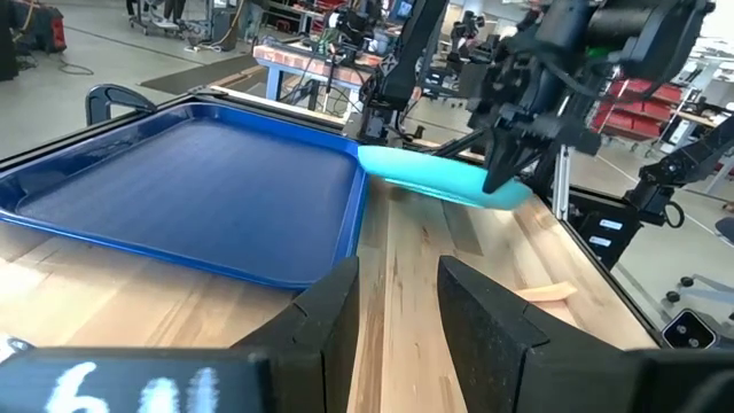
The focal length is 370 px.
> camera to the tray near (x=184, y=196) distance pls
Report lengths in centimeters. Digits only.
44.3
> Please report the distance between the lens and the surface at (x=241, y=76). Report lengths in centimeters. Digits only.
456.6
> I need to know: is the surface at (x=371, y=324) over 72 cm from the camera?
No
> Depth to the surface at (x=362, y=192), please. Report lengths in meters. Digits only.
0.534
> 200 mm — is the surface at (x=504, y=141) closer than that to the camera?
No
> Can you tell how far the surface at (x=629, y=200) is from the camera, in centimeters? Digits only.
83.3
